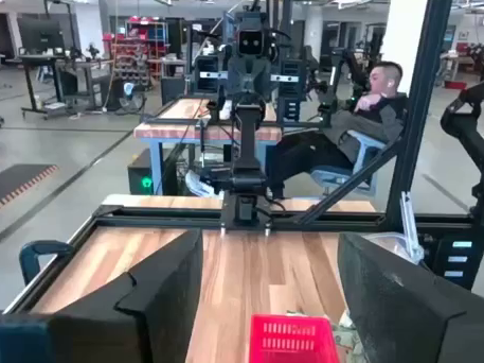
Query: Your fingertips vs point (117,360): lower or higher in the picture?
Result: higher
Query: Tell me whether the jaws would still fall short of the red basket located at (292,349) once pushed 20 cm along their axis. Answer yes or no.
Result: yes
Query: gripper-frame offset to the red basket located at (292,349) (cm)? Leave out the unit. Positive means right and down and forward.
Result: (5.8, 33.4, 29.3)
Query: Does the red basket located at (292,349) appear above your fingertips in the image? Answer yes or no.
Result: no
